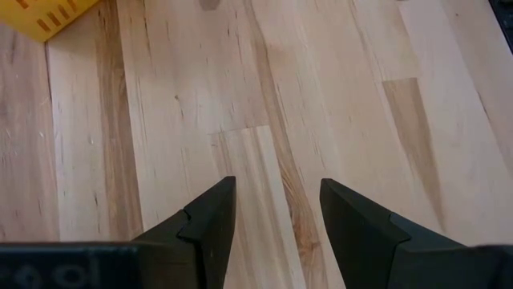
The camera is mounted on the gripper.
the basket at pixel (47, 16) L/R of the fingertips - Left.
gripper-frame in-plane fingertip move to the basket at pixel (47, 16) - 13.2 cm to the left, 7.5 cm up.
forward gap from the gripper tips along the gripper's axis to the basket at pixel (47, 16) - 6.8 cm.
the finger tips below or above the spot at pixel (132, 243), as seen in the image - Above.
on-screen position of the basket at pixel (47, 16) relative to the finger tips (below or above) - Above.
